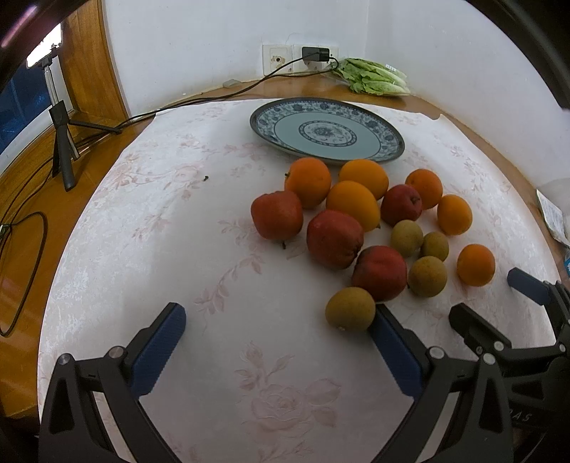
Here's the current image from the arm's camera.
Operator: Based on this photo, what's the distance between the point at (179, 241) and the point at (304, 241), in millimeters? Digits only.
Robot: 85
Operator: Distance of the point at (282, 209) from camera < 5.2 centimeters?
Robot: No.
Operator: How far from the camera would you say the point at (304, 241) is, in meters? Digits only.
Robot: 0.140
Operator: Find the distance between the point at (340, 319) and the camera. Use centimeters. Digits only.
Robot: 9.6
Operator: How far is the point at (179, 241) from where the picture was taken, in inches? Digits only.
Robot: 5.6
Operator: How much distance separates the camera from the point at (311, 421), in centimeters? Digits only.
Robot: 7.9
